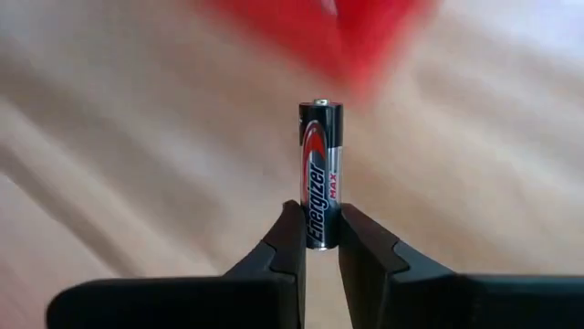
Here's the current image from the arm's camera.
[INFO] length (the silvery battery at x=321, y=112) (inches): 1.9
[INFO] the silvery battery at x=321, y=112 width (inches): 0.5
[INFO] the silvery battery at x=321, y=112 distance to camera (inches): 3.6
